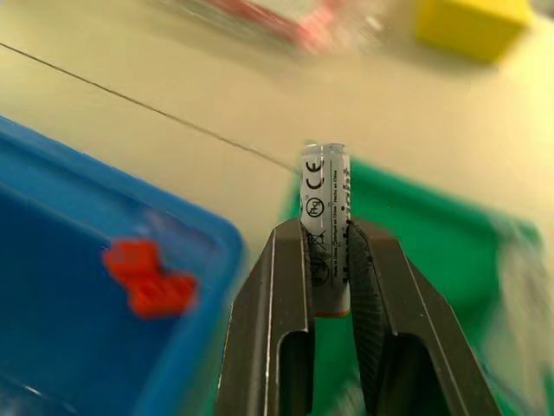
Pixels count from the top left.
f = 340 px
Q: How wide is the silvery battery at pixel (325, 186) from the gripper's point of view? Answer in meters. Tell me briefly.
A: The silvery battery at pixel (325, 186) measures 0.010 m across.
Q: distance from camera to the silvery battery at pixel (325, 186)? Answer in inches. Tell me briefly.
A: The camera sees the silvery battery at pixel (325, 186) at a depth of 3.5 in.
